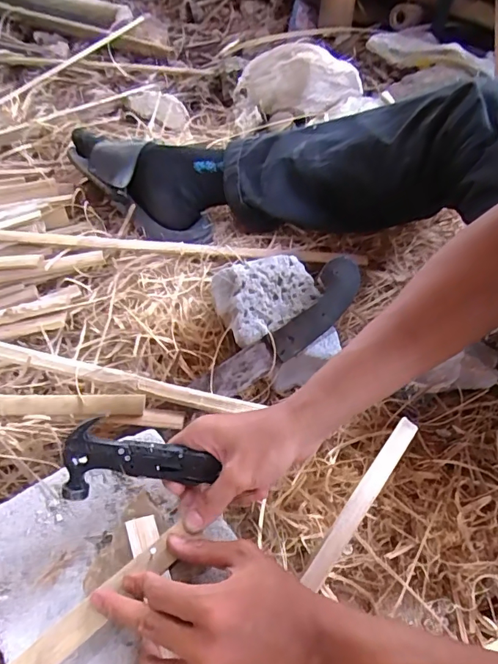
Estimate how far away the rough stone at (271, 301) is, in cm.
57.1
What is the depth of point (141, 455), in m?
0.375
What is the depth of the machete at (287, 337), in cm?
53.5
